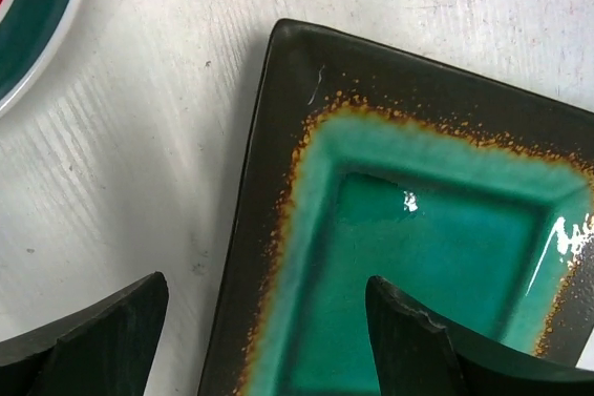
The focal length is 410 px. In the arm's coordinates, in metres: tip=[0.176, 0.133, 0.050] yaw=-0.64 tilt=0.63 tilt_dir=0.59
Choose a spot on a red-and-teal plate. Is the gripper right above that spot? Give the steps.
Red-and-teal plate: pixel (7, 26)
Where the gripper would land: (255, 265)
Error right in the picture: about -0.077 m
Error up in the picture: about 0.085 m
Picture right, in the arm's axes = (cos(yaw), sin(yaw)) = (cos(-0.64), sin(-0.64)) = (0.802, -0.597)
Picture up, in the arm's axes = (-sin(yaw), cos(yaw)) = (0.597, 0.802)
Move = error right * picture right + error up * picture up = -0.077 * (0.802, -0.597) + 0.085 * (0.597, 0.802) = (-0.011, 0.114) m
Target = tip + move = (0.176, 0.133) + (-0.011, 0.114) = (0.165, 0.247) m
Distance to move = sqrt((-0.011)^2 + 0.114^2) = 0.115 m
Lined up (within 0.02 m)? 0.115 >= 0.02, so no
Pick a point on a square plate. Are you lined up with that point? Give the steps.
Square plate: pixel (437, 179)
Where the gripper would land: (255, 265)
Error right in the picture: about 0.084 m
Error up in the picture: about 0.033 m
Picture right, in the arm's axes = (cos(yaw), sin(yaw)) = (cos(-0.64), sin(-0.64)) = (0.802, -0.597)
Picture up, in the arm's axes = (-sin(yaw), cos(yaw)) = (0.597, 0.802)
Move = error right * picture right + error up * picture up = 0.084 * (0.802, -0.597) + 0.033 * (0.597, 0.802) = (0.087, -0.024) m
Target = tip + move = (0.176, 0.133) + (0.087, -0.024) = (0.263, 0.109) m
Distance to move = sqrt(0.087^2 + (-0.024)^2) = 0.090 m
Lined up (within 0.02 m)? 0.090 >= 0.02, so no
